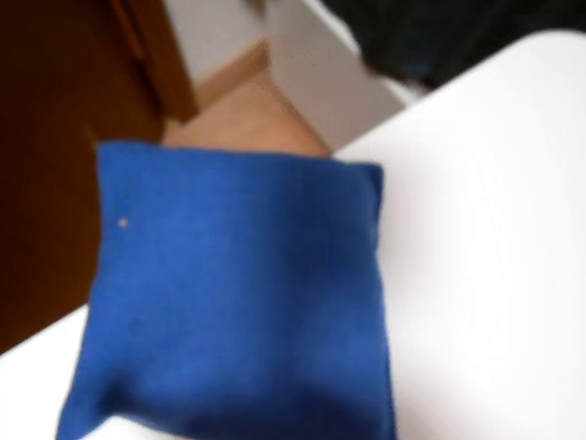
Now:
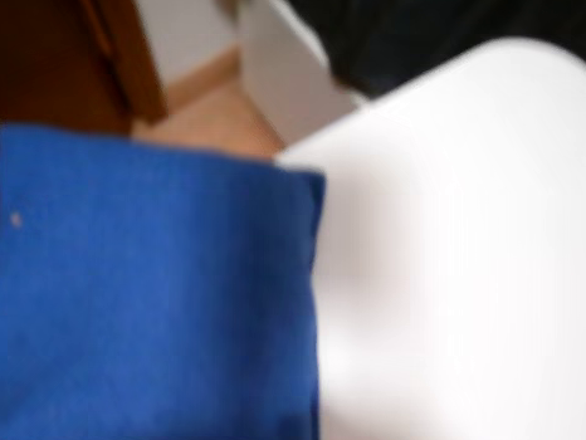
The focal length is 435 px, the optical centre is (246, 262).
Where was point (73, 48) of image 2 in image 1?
[109, 54]
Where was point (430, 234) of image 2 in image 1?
[482, 217]
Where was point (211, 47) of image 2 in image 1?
[239, 42]
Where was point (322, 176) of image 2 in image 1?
[380, 169]
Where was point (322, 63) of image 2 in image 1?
[353, 52]
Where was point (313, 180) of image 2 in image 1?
[373, 173]
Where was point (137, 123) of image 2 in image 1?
[170, 122]
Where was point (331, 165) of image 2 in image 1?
[387, 158]
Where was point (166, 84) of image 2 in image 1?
[196, 82]
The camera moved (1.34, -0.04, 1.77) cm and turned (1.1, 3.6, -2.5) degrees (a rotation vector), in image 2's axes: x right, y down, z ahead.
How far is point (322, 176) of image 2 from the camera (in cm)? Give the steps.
In image 1: (380, 169)
Lens distortion: small
With the camera's turn undone = (380, 169) rotated by (-1.1, -3.6, 2.5) degrees = (354, 184)
Parallax in x = 354 - 322 = 32 px
Pixels from centre = 354 - 246 = 108 px
Depth = (focal length * move right - pixels from centre * move ahead) / parallax = (435 * 1.34 - 108 * 1.77) / 32 = (582.9 - 191.16) / 32 = 391.74 / 32 = 12.2 cm
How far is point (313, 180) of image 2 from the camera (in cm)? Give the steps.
In image 1: (373, 173)
Lens distortion: small
With the camera's turn undone = (373, 173) rotated by (-1.1, -3.6, 2.5) degrees = (347, 188)
Parallax in x = 347 - 313 = 34 px
Pixels from centre = 347 - 246 = 101 px
Depth = (focal length * move right - pixels from centre * move ahead) / parallax = (435 * 1.34 - 101 * 1.77) / 34 = (582.9 - 178.77) / 34 = 404.13 / 34 = 11.9 cm
